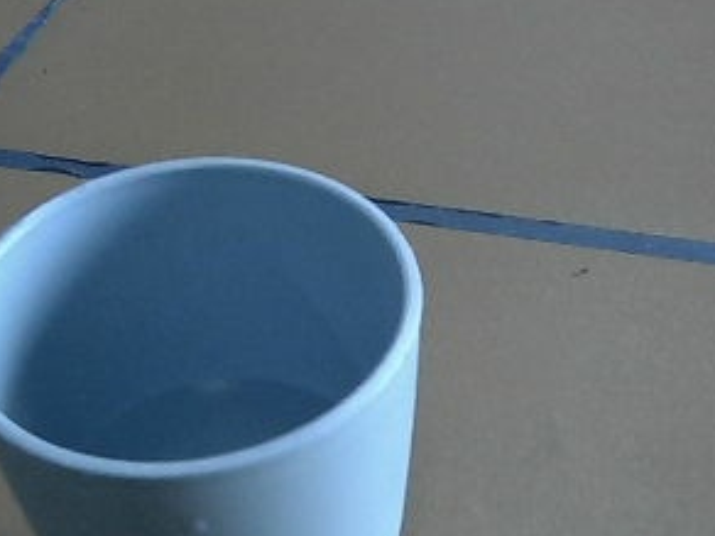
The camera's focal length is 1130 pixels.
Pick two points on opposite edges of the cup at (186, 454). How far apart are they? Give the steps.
Actual size ≈ 7.1 cm
Opposite edges: (35, 530), (418, 339)
Size in the image = √((418 − 35)² + (530 − 339)²) = 428 px
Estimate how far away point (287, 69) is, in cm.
43.5
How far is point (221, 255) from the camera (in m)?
0.225
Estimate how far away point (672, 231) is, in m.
0.351
